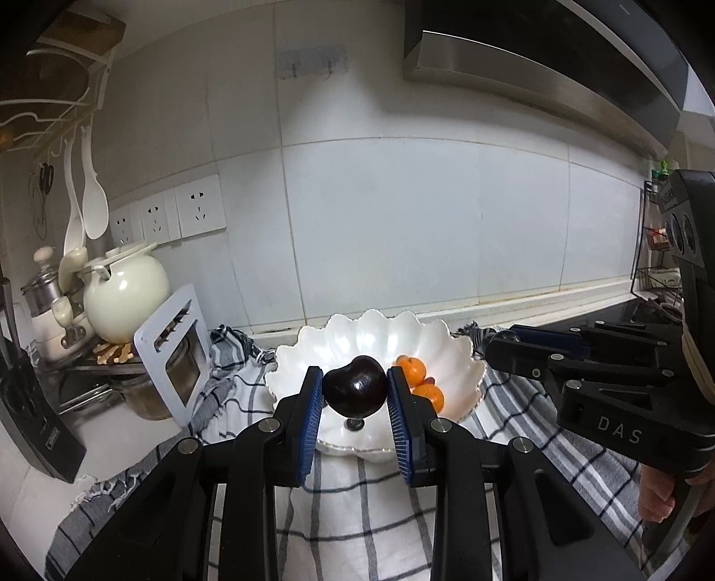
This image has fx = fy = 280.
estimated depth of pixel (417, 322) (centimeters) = 45.0
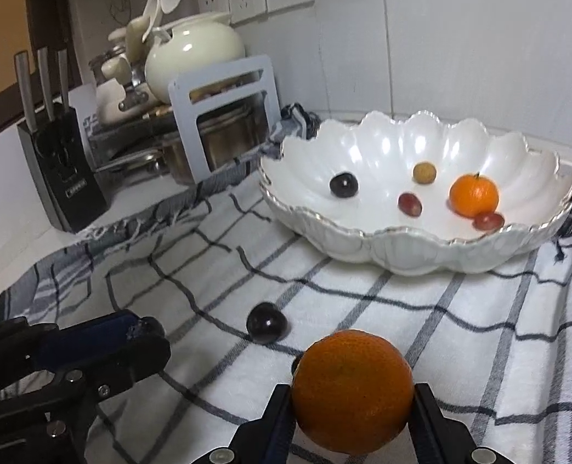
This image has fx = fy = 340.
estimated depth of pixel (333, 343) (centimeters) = 10.9
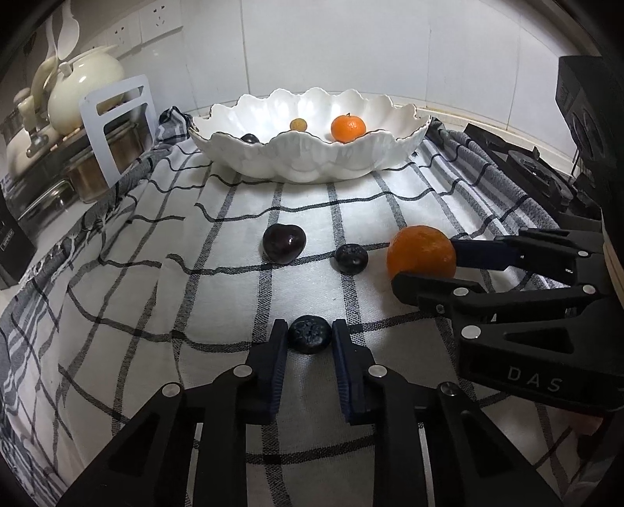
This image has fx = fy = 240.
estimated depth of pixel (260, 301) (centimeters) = 14.5
